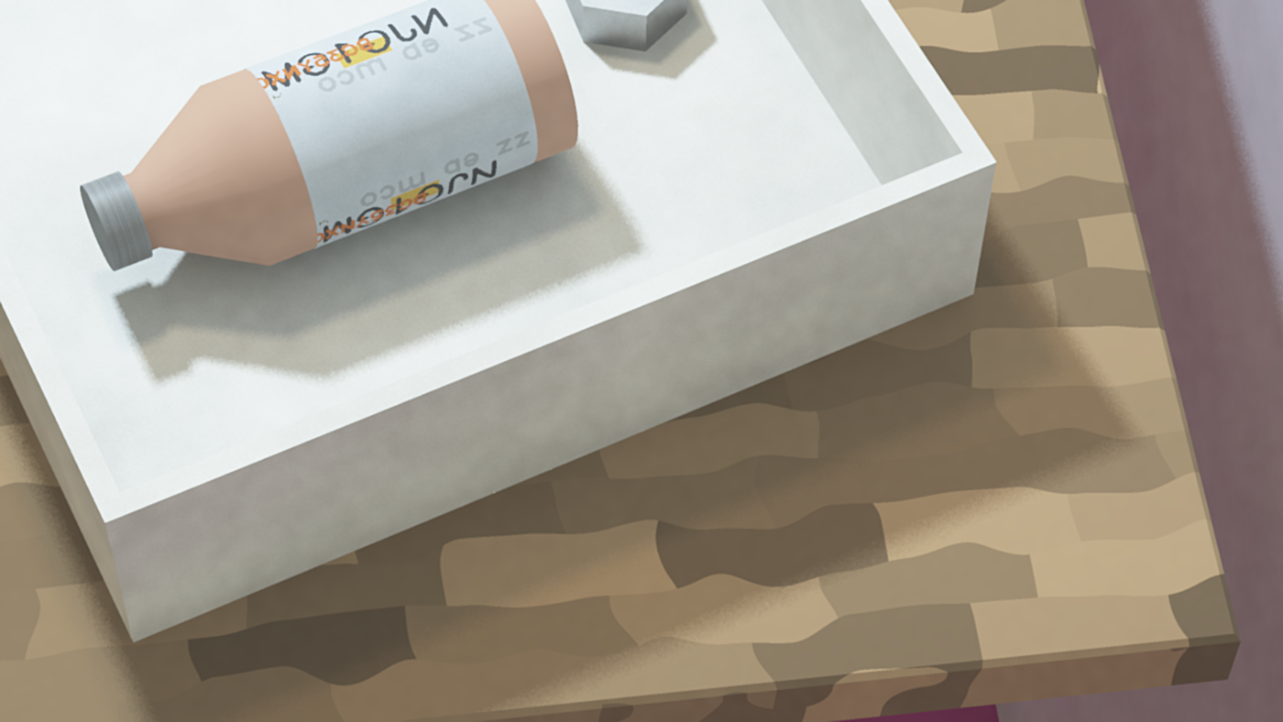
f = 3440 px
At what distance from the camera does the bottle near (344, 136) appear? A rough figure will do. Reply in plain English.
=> The bottle near (344, 136) has a depth from the camera of 110 centimetres.
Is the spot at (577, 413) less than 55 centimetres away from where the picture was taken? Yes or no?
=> no
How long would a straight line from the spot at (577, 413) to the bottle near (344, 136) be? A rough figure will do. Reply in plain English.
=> A string stretched from the spot at (577, 413) to the bottle near (344, 136) would measure 12 centimetres.
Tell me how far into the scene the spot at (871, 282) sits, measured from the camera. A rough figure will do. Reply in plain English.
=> The distance from the camera to the spot at (871, 282) is 111 centimetres.
